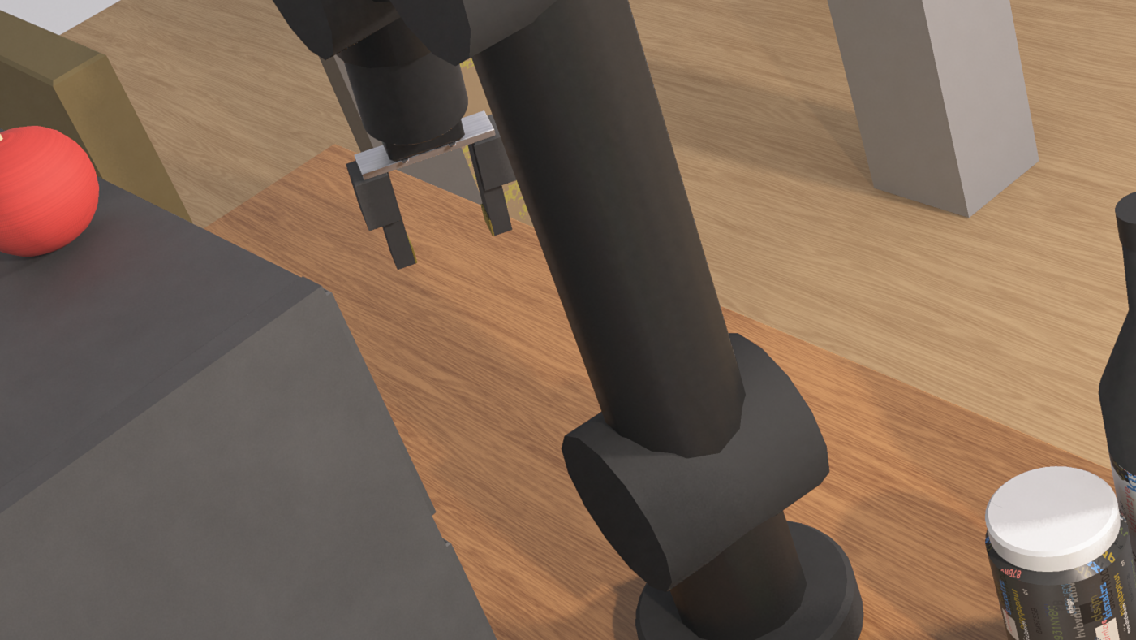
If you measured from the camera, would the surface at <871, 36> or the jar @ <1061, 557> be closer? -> The jar @ <1061, 557>.
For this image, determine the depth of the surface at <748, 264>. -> About 9.7 feet.
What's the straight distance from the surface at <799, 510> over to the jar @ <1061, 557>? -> About 1.0 feet.
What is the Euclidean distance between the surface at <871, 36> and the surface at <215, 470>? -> About 7.4 feet.
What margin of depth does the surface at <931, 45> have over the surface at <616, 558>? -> About 4.8 feet.
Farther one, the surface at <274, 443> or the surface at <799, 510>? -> The surface at <799, 510>.
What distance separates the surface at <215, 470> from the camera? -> About 2.3 feet.
